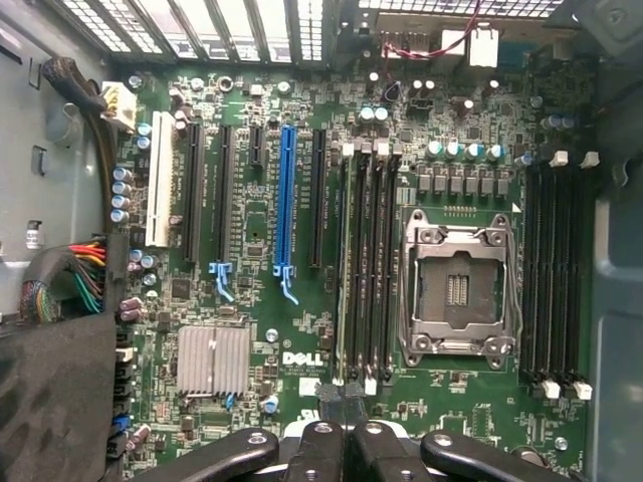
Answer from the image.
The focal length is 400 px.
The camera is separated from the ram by 25.8 cm.
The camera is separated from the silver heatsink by 25.6 cm.
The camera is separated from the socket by 26.3 cm.
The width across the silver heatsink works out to 4.5 cm.
